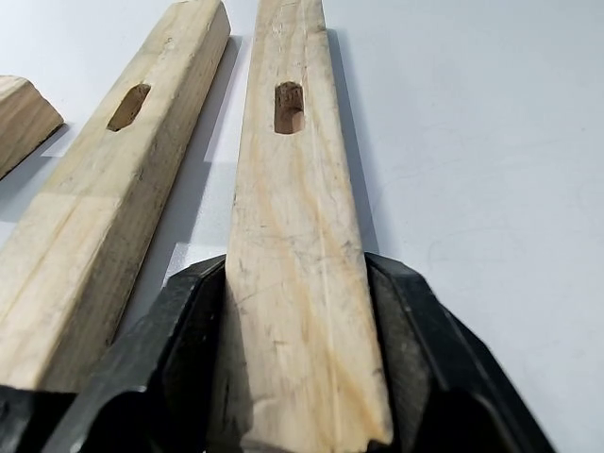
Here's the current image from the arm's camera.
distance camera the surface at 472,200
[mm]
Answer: 106 millimetres
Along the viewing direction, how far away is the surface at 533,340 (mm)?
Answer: 83 millimetres
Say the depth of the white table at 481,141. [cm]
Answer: 12.0 centimetres
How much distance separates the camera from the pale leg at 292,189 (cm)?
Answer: 9.6 centimetres
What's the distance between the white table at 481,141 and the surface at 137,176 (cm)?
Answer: 13.6 centimetres
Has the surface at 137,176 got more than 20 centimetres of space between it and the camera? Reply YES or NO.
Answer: NO
